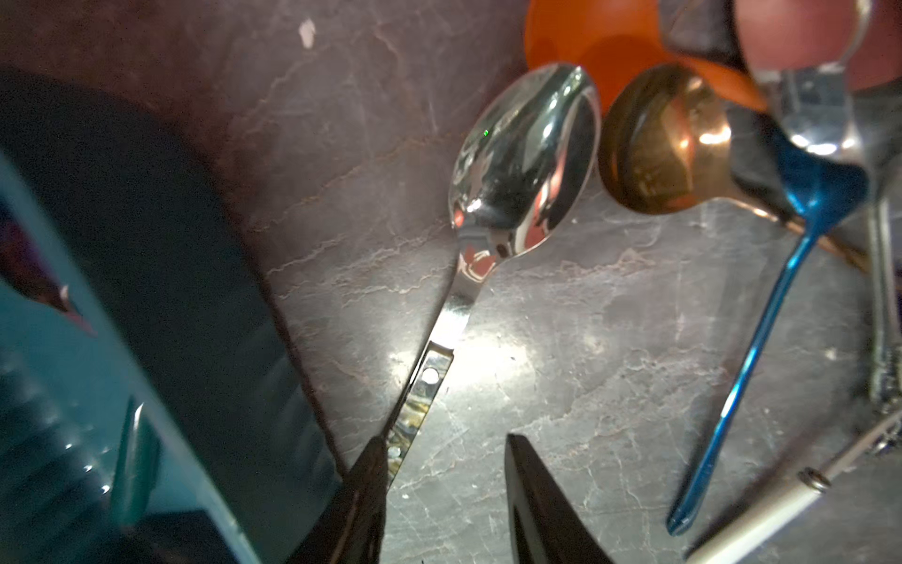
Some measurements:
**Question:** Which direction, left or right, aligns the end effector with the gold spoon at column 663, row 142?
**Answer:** right

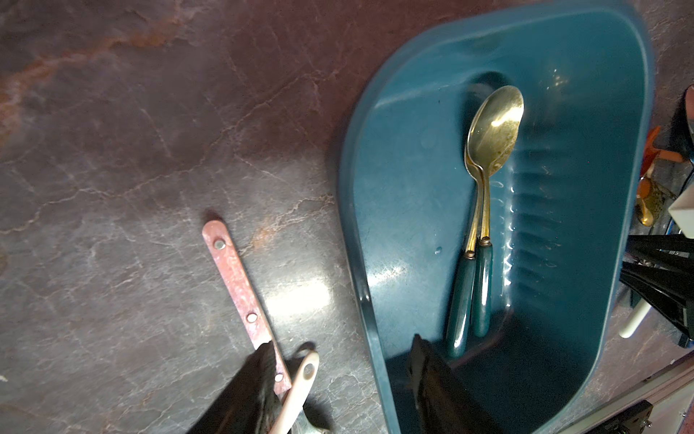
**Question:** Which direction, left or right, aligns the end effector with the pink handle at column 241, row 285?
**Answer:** left

